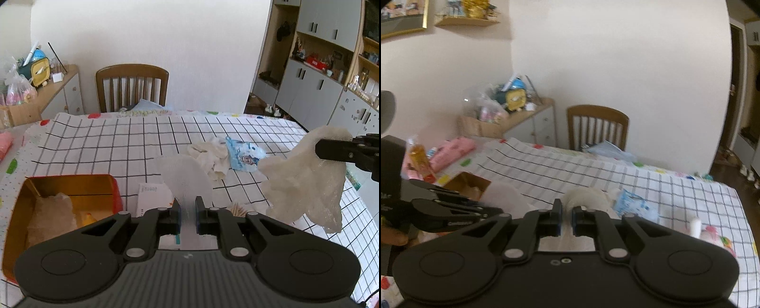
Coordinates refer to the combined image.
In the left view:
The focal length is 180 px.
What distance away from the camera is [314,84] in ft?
5.47

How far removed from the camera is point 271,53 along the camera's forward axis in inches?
96.15

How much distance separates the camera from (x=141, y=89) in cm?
101.9

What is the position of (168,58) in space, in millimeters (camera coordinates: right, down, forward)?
(-126, -628, 996)

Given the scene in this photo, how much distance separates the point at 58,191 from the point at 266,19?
1.50 meters

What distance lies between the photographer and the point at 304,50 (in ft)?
5.97

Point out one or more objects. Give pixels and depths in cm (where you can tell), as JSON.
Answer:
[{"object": "blue packet", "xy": [243, 156], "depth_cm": 41.1}, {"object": "beige cloth", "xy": [52, 216], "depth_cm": 22.0}, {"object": "white checked cover", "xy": [118, 147], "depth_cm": 38.8}, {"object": "cream gauze cloth", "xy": [305, 180]}, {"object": "crumpled white cloth", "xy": [210, 156], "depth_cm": 38.1}, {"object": "white paper slip", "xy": [151, 198], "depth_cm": 27.5}]

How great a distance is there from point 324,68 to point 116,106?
7.738 feet

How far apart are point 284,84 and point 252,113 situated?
677mm

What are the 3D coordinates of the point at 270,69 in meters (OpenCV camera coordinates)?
(1.446, -1.554, 2.594)

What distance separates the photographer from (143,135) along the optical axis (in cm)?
43.3

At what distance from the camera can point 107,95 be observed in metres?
1.01

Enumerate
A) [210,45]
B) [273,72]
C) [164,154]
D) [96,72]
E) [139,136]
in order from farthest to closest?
[273,72] > [210,45] > [96,72] > [139,136] > [164,154]

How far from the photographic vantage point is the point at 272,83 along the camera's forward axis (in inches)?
96.05

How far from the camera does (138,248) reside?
0.199ft

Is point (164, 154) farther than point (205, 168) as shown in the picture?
Yes

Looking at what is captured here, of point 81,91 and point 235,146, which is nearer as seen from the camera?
point 235,146

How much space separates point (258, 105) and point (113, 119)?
266.5 centimetres
